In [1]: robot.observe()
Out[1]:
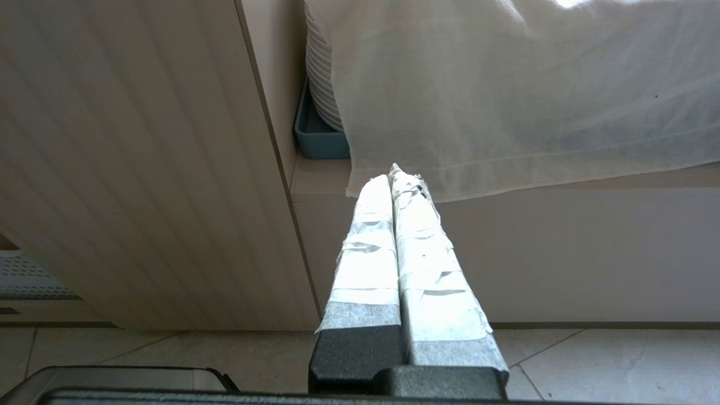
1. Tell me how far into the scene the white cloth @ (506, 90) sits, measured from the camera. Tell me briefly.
The white cloth @ (506, 90) sits 39.2 cm from the camera.
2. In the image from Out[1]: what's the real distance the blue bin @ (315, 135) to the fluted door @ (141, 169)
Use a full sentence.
From the blue bin @ (315, 135) to the fluted door @ (141, 169) it is 19.7 cm.
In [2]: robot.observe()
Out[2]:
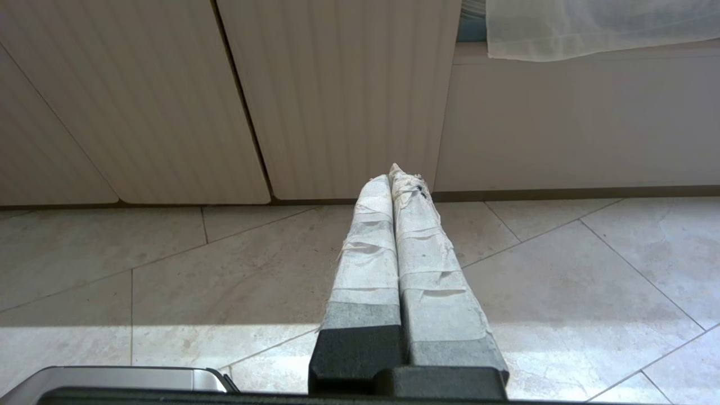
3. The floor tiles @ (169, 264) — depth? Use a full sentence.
The camera sees the floor tiles @ (169, 264) at a depth of 88.1 cm.
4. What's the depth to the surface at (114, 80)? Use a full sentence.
The distance from the camera to the surface at (114, 80) is 69.9 cm.
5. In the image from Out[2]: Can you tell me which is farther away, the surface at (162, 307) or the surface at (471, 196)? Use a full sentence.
Of the surface at (162, 307) and the surface at (471, 196), the camera is farther from the surface at (471, 196).
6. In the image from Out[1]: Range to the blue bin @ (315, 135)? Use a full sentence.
The picture puts the blue bin @ (315, 135) at a depth of 44.5 cm.
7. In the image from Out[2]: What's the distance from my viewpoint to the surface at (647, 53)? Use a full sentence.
The camera is separated from the surface at (647, 53) by 66.6 cm.
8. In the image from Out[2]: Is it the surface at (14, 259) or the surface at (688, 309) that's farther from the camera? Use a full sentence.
Between the surface at (14, 259) and the surface at (688, 309), the greater distance from the camera belongs to the surface at (14, 259).
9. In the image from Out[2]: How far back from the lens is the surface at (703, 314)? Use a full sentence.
The range from the camera to the surface at (703, 314) is 74.5 cm.
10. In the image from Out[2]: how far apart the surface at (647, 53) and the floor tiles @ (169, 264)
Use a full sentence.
The segment joining the surface at (647, 53) and the floor tiles @ (169, 264) has a length of 111.5 cm.
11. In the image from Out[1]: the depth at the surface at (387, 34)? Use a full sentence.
The surface at (387, 34) has a depth from the camera of 35.5 cm.
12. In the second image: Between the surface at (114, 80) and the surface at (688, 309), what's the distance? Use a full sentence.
The 3D distance between the surface at (114, 80) and the surface at (688, 309) comes to 126.2 cm.
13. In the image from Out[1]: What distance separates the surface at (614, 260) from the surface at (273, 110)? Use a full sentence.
The distance of the surface at (614, 260) from the surface at (273, 110) is about 52.5 cm.
